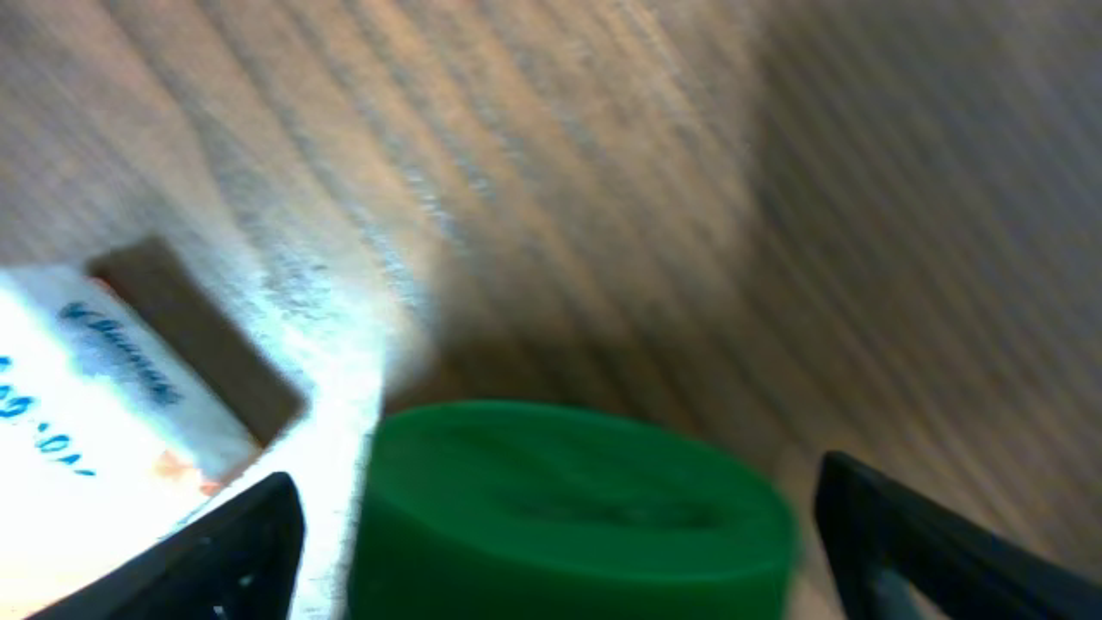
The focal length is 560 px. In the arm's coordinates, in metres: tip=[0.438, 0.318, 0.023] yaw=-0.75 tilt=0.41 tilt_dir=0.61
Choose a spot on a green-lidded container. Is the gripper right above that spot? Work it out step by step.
Green-lidded container: pixel (557, 514)
Going straight down, the gripper lands at: (538, 484)
Gap right in the picture ≈ 0.003 m
Gap up in the picture ≈ -0.005 m
Picture right, in the arm's axes = (cos(yaw), sin(yaw)) = (cos(-0.75), sin(-0.75)) = (0.732, -0.682)
Picture up, in the arm's axes = (-sin(yaw), cos(yaw)) = (0.682, 0.732)
Move = gap right · picture right + gap up · picture up = 0.003 · (0.732, -0.682) + (-0.005) · (0.682, 0.732) = (-0.001, -0.006) m
Goal = tip + move = (0.438, 0.318) + (-0.001, -0.006) = (0.437, 0.312) m
Distance to move = √((-0.001)² + (-0.006)²) = 0.006 m
Lined up (within 0.02 m)? 0.006 < 0.02, so yes
